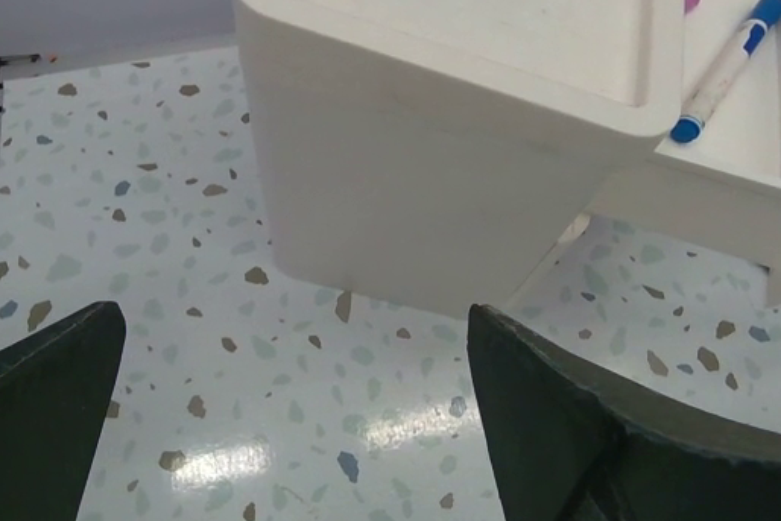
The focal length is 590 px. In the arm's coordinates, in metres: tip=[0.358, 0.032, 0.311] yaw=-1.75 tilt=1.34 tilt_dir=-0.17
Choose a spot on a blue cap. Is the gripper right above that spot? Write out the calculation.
Blue cap: at (774, 6)
Going straight down, the gripper lands at: (318, 459)
Gap right in the picture ≈ 0.300 m
Gap up in the picture ≈ 0.256 m
Picture right, in the arm's axes = (cos(yaw), sin(yaw)) = (cos(-1.75), sin(-1.75)) = (-0.178, -0.984)
Picture up, in the arm's axes = (-sin(yaw), cos(yaw)) = (0.984, -0.178)
Move = gap right × picture right + gap up × picture up = 0.300 × (-0.178, -0.984) + 0.256 × (0.984, -0.178) = (0.199, -0.341) m
Goal = tip + move = (0.358, 0.032) + (0.199, -0.341) = (0.557, -0.309) m
Distance to move = √(0.199² + (-0.341)²) = 0.395 m
Lined up (within 0.02 m)? 0.395 ≥ 0.02, so no
